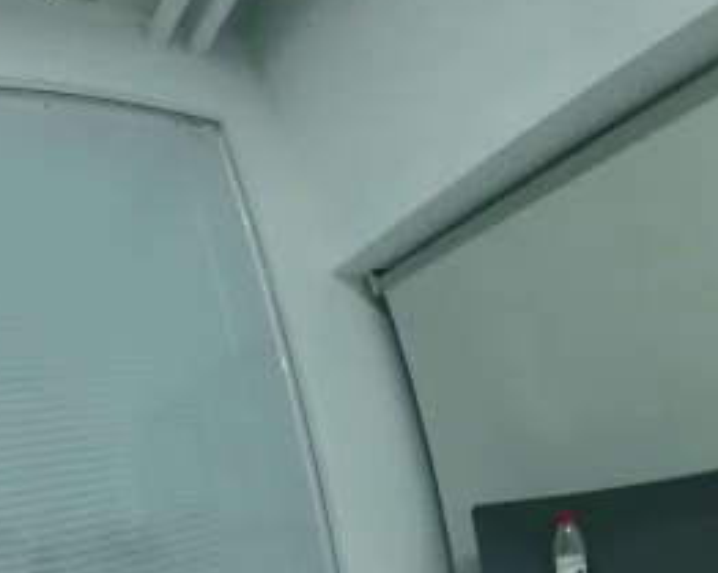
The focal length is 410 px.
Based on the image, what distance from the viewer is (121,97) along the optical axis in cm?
115.6

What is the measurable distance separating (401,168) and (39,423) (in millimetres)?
1123

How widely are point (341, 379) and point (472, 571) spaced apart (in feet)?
2.246

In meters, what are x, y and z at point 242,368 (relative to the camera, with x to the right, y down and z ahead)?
(-0.279, 0.196, 0.994)

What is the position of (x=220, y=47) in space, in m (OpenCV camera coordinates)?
(-0.495, -1.048, 1.725)

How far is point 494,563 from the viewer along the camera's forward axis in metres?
0.883

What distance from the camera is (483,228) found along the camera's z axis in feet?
4.079

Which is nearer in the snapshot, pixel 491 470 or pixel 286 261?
pixel 491 470

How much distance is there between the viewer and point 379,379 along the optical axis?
4.324 feet

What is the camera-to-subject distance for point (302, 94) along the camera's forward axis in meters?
1.573

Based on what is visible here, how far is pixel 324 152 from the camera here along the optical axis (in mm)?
1474

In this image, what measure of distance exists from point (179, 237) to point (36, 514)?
784 millimetres

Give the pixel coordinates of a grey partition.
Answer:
(670, 522)

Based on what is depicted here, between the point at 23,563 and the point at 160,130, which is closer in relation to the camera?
the point at 23,563

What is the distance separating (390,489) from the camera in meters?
1.140

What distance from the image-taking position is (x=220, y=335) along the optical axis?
99.3cm

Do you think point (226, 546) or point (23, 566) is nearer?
point (23, 566)

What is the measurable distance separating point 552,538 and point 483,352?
50.9 cm
